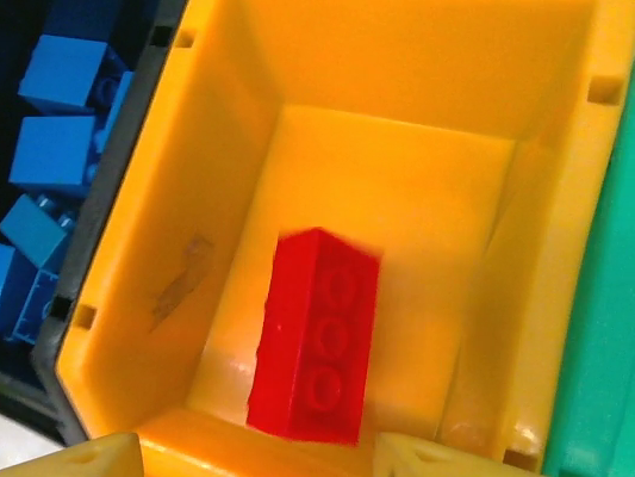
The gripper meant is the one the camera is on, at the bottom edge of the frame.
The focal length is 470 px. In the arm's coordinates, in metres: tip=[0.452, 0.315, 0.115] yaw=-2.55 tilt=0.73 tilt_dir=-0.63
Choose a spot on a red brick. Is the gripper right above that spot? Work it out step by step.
Red brick: at (316, 335)
Where the gripper would land: (300, 435)
Gap right in the image ≈ 0.005 m
Gap up in the image ≈ 0.028 m
Image right, in the arm's axes = (cos(yaw), sin(yaw)) = (cos(-2.55), sin(-2.55)) = (-0.830, -0.558)
Image up, in the arm's axes = (-sin(yaw), cos(yaw)) = (0.558, -0.830)
Move = gap right × image right + gap up × image up = 0.005 × (-0.830, -0.558) + 0.028 × (0.558, -0.830) = (0.011, -0.026) m
New position = tip + move = (0.452, 0.315) + (0.011, -0.026) = (0.463, 0.289) m
Length of the move = √(0.011² + (-0.026)²) = 0.028 m
Lined up (within 0.02 m)? 0.028 ≥ 0.02, so no
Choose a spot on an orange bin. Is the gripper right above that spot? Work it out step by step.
Orange bin: at (170, 228)
Where the gripper would land: (300, 435)
Gap right in the image ≈ -0.039 m
Gap up in the image ≈ 0.064 m
Image right, in the arm's axes = (cos(yaw), sin(yaw)) = (cos(-2.55), sin(-2.55)) = (-0.830, -0.558)
Image up, in the arm's axes = (-sin(yaw), cos(yaw)) = (0.558, -0.830)
Move = gap right × image right + gap up × image up = -0.039 × (-0.830, -0.558) + 0.064 × (0.558, -0.830) = (0.068, -0.031) m
New position = tip + move = (0.452, 0.315) + (0.068, -0.031) = (0.520, 0.284) m
Length of the move = √(0.068² + (-0.031)²) = 0.075 m
Lined up (within 0.02 m)? 0.075 ≥ 0.02, so no
